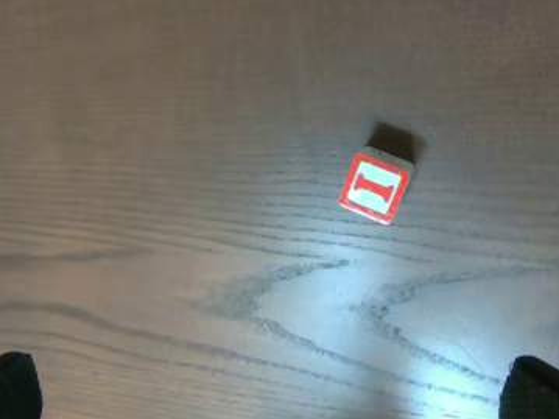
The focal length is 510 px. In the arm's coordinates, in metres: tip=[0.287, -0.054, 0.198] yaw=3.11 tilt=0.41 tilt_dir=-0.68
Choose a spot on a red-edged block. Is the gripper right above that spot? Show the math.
Red-edged block: pixel (377, 181)
Spot straight below the gripper: (376, 199)
Error right in the picture: about 0.000 m
Error up in the picture: about 0.010 m
Picture right, in the arm's axes = (cos(yaw), sin(yaw)) = (cos(3.11), sin(3.11)) = (-1.000, 0.032)
Picture up, in the arm's axes = (-sin(yaw), cos(yaw)) = (-0.032, -1.000)
Move = error right * picture right + error up * picture up = 0.000 * (-1.000, 0.032) + 0.010 * (-0.032, -1.000) = (0.000, -0.010) m
Target = tip + move = (0.287, -0.054) + (0.000, -0.010) = (0.287, -0.064) m
Length of the move = sqrt(0.000^2 + (-0.010)^2) = 0.010 m
Lined up (within 0.02 m)? 0.010 < 0.02, so yes
